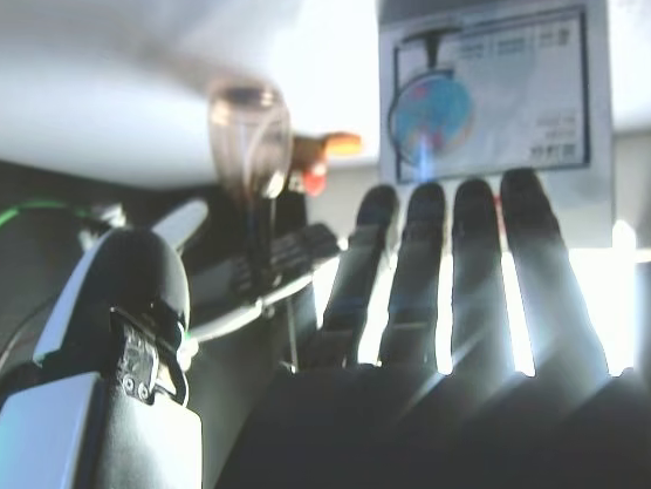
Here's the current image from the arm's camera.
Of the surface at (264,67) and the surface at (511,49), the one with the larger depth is the surface at (264,67).
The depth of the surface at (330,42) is 30.9 centimeters.
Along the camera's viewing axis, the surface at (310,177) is 58.8 centimeters out.
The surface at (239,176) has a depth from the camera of 39.4 centimeters.
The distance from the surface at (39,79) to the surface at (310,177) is 33.8 centimeters.
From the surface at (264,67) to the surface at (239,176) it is 10.8 centimeters.
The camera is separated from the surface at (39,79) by 36.8 centimeters.
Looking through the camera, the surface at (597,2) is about 23.0 centimeters away.
